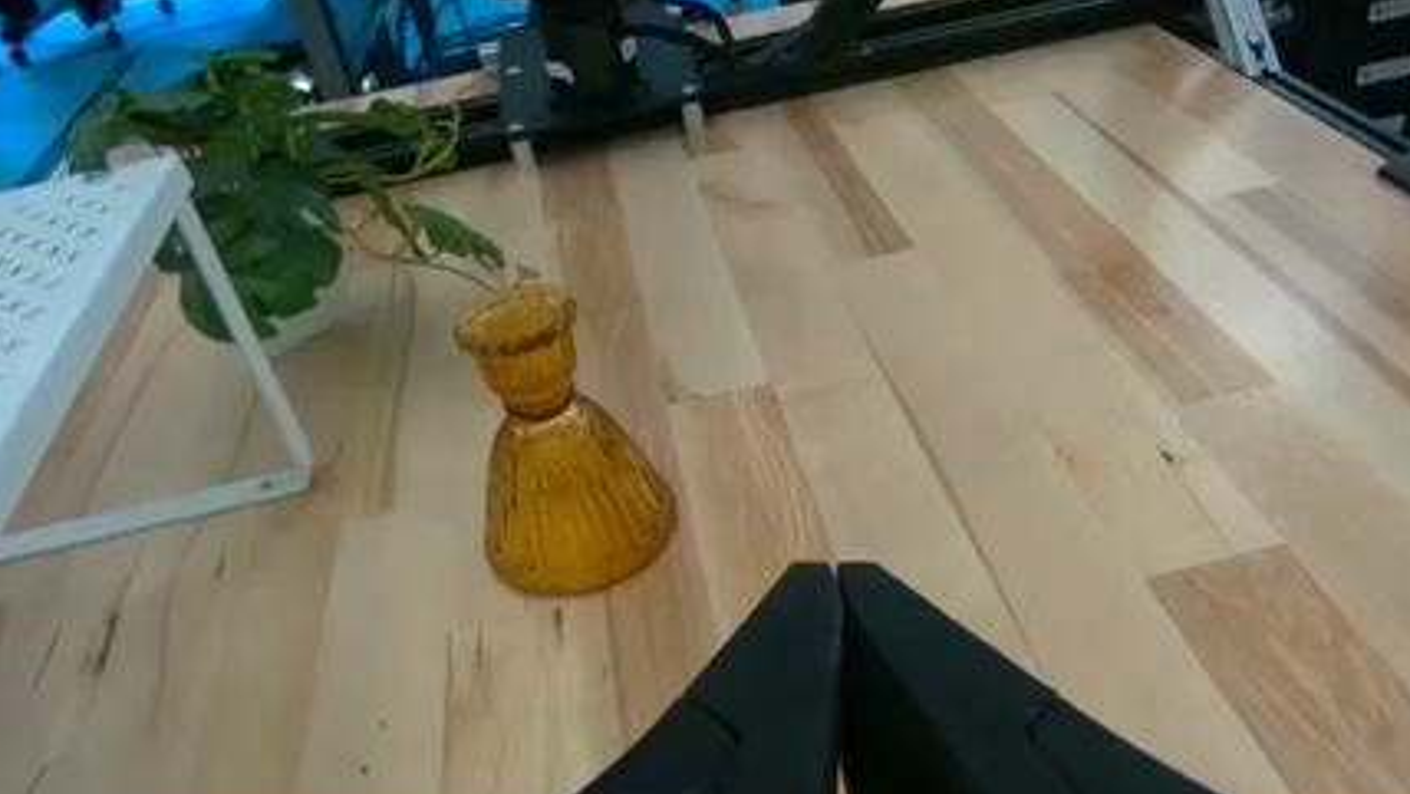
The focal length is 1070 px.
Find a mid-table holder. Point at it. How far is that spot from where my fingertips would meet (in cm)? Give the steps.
Where the fingertips would meet: pixel (841, 620), depth ≈ 11.0 cm
Mid-table holder: pixel (558, 456), depth ≈ 36.4 cm
Forward = object depth − fingertip depth = 36.4 − 11.0 = 25.4 cm
Right of the fingertips ≈ -7.3 cm
Down from the fingertips ≈ -1.1 cm
Straight-line distance = √(forward² + right² + down²) = √(25.4² + (-7.3)² + (-1.1)²) = 26.5 cm
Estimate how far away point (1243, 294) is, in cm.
45.2
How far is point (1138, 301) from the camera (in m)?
0.460
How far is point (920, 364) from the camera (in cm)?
44.9
